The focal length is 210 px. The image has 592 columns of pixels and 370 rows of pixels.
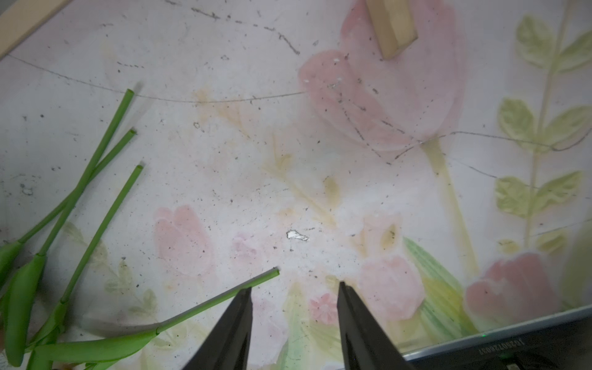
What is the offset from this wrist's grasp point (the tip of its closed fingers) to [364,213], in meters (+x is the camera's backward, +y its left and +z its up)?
(-0.069, -0.056, 0.027)

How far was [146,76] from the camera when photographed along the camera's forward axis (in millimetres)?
159

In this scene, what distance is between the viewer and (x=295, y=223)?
0.565 feet

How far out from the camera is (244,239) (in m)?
0.180

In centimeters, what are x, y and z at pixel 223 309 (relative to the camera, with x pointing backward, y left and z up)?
(-19.8, 6.7, -11.5)

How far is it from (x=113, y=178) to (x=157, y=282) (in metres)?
0.098

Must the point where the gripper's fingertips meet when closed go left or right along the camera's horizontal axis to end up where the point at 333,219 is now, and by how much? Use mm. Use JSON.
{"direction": "right", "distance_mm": 32}

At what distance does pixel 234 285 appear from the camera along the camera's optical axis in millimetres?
191

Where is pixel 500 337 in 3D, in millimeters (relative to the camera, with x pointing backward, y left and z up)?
(-174, -175, -123)

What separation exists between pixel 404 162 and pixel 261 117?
0.366ft

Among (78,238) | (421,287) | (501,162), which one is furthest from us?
(78,238)

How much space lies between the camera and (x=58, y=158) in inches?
7.15

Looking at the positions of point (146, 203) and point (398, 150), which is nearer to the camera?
point (398, 150)

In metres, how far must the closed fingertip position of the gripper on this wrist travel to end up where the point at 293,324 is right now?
0.123

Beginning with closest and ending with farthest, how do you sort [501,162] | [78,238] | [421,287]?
[501,162]
[421,287]
[78,238]

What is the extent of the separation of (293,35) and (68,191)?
23.4 centimetres

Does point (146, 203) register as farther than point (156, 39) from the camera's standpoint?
Yes

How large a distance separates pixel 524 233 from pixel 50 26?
388 millimetres

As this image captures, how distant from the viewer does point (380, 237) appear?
0.549 ft

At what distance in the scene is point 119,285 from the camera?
20.5 centimetres

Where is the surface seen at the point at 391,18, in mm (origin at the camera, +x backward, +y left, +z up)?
(-116, -55, 85)

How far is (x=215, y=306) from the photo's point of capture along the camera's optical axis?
0.198m

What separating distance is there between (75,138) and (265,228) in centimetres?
17.7

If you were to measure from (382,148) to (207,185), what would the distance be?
0.463 feet

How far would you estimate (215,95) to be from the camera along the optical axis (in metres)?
0.157

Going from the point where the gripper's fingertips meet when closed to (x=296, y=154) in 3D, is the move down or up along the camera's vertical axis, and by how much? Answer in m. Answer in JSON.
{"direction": "up", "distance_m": 0.070}
